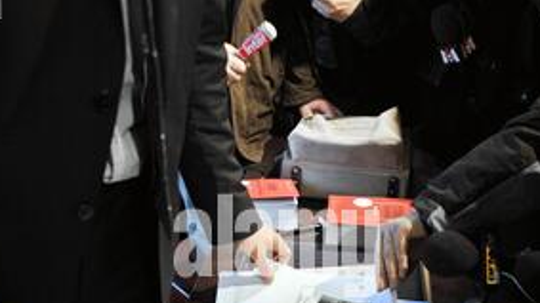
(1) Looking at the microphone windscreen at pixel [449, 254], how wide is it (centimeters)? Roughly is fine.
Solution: 7 centimetres.
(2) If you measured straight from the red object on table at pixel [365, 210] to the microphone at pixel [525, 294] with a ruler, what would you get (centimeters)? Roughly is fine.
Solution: 35 centimetres.
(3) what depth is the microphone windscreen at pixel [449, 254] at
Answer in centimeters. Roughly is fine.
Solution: 90 centimetres.
